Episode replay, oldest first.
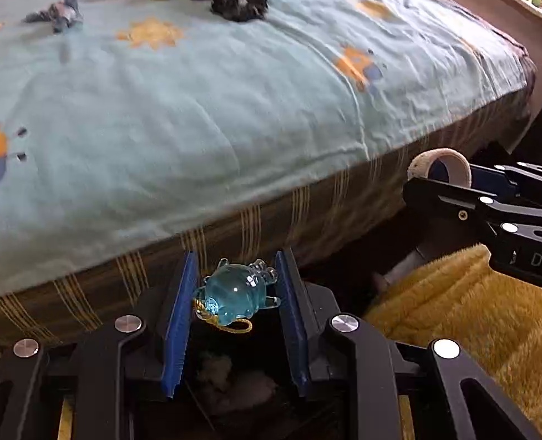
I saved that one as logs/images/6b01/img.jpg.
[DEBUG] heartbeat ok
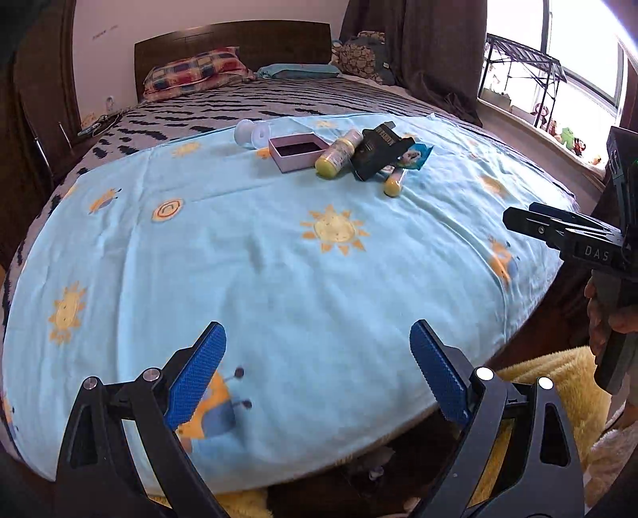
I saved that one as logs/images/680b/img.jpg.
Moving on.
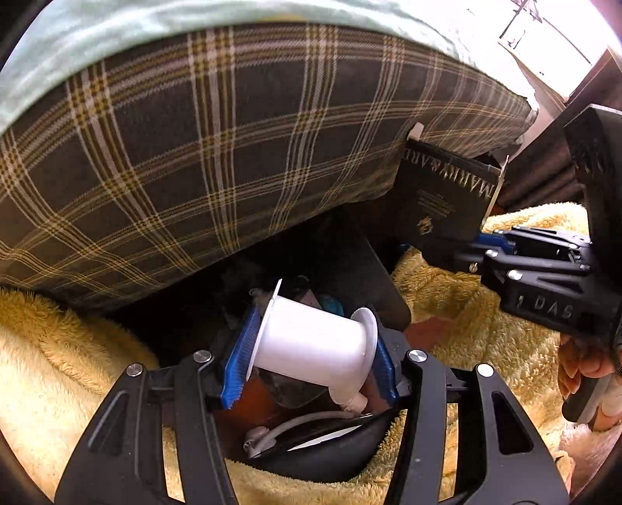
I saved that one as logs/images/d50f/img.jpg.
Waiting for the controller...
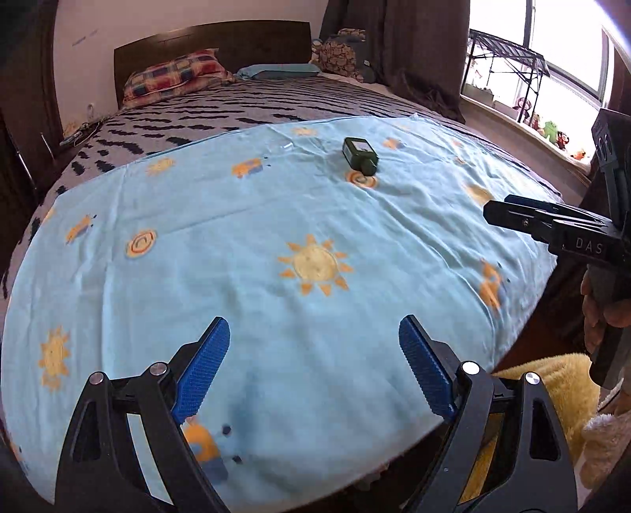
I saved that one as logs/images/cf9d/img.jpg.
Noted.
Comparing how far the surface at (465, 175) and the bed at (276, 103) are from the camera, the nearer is the surface at (465, 175).
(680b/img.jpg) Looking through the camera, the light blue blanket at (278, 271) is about 18.8 cm away.
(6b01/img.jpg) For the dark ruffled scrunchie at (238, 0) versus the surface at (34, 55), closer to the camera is the surface at (34, 55).
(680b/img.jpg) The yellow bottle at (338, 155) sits 28.9 cm from the camera.
